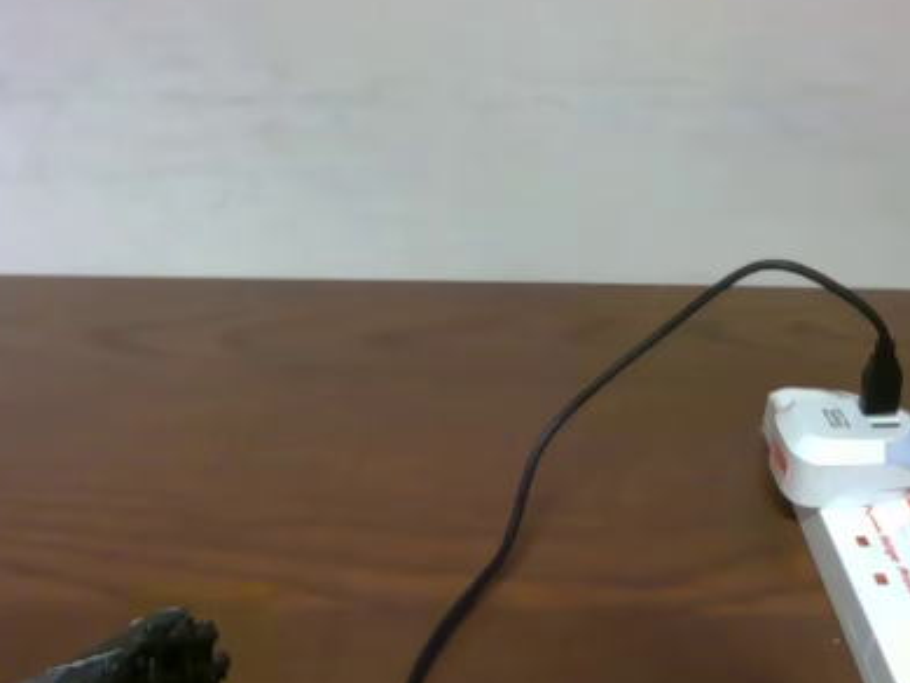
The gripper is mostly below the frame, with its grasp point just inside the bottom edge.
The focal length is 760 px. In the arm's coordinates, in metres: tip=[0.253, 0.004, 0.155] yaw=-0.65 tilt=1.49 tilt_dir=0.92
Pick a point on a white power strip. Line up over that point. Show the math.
White power strip: at (894, 578)
Spot straight below the gripper: below the image
Offset right in the image ~ 0.123 m
Offset up in the image ~ 0.156 m
Image right, in the arm's axes = (cos(yaw), sin(yaw)) = (cos(-0.65), sin(-0.65)) = (0.796, -0.605)
Image up, in the arm's axes = (-sin(yaw), cos(yaw)) = (0.605, 0.796)
Move = offset right * image right + offset up * image up = 0.123 * (0.796, -0.605) + 0.156 * (0.605, 0.796) = (0.192, 0.050) m
Target = tip + move = (0.253, 0.004) + (0.192, 0.050) = (0.445, 0.054) m
Length of the move = sqrt(0.192**2 + 0.050**2) = 0.198 m
Lined up before the move (within 0.02 m)? 0.198 >= 0.02, so no
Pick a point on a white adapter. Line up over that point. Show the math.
White adapter: at (838, 436)
Spot straight below the gripper: below the image
Offset right in the image ~ 0.114 m
Offset up in the image ~ 0.217 m
Image right, in the arm's axes = (cos(yaw), sin(yaw)) = (cos(-0.65), sin(-0.65)) = (0.796, -0.605)
Image up, in the arm's axes = (-sin(yaw), cos(yaw)) = (0.605, 0.796)
Move = offset right * image right + offset up * image up = 0.114 * (0.796, -0.605) + 0.217 * (0.605, 0.796) = (0.222, 0.104) m
Target = tip + move = (0.253, 0.004) + (0.222, 0.104) = (0.475, 0.108) m
Length of the move = sqrt(0.222**2 + 0.104**2) = 0.245 m
Lined up before the move (within 0.02 m)? 0.245 >= 0.02, so no
